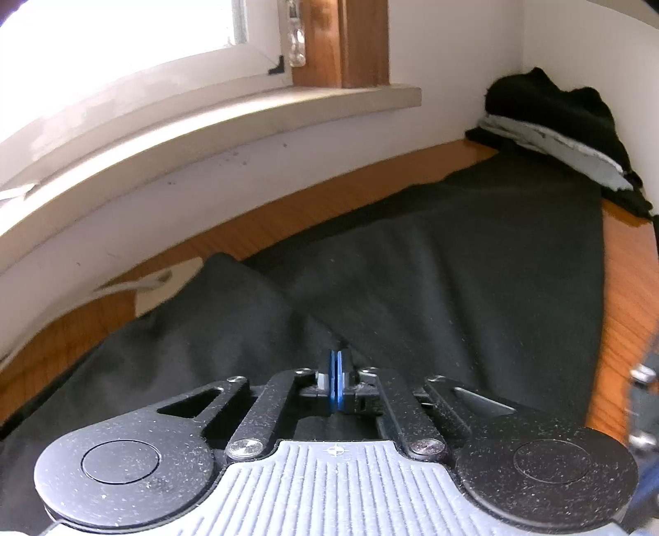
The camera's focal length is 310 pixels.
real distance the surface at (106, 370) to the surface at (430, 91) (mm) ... 527
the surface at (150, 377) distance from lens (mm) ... 144
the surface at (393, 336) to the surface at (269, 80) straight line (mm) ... 358
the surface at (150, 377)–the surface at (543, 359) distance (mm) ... 239
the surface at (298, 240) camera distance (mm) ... 262
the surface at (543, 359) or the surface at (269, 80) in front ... surface at (543, 359)
